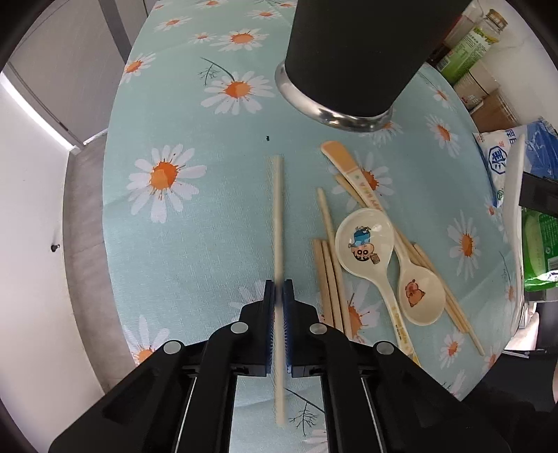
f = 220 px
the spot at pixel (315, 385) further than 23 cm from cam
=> no
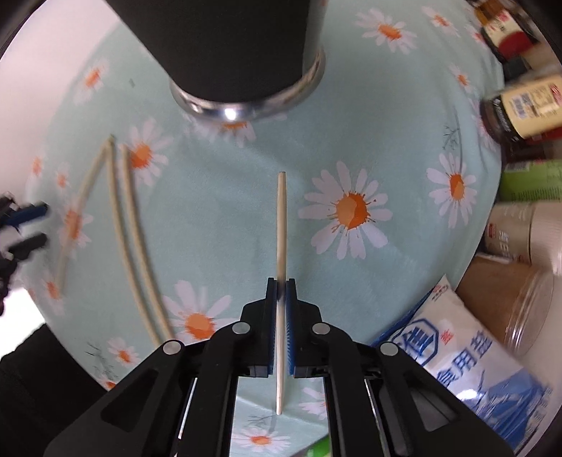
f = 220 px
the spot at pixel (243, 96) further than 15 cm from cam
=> no
